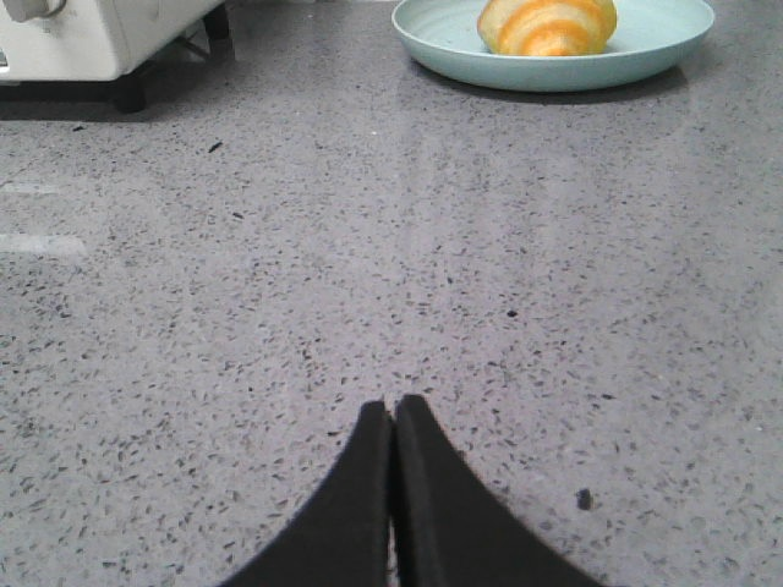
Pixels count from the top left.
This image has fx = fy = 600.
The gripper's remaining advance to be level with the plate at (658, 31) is 336 mm.
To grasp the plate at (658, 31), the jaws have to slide right.
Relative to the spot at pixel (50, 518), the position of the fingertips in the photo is higher.
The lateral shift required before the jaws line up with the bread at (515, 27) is 75 mm to the right.
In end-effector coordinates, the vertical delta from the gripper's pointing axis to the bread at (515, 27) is 86 mm up.
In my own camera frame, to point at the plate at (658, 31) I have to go up.
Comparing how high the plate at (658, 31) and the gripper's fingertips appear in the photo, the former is higher.
